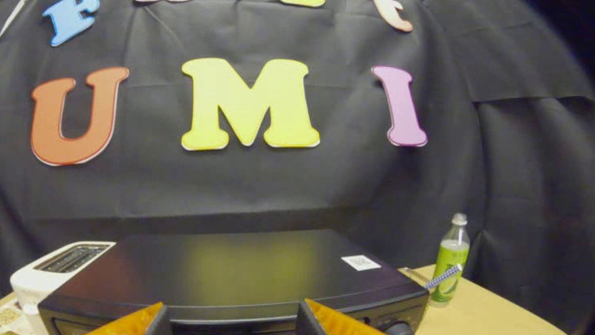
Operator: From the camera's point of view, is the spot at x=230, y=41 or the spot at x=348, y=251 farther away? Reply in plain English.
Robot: The spot at x=230, y=41, by depth.
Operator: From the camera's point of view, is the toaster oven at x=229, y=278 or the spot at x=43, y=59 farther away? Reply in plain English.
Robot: The spot at x=43, y=59, by depth.
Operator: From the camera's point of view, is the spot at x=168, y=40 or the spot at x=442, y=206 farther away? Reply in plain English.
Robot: The spot at x=442, y=206, by depth.
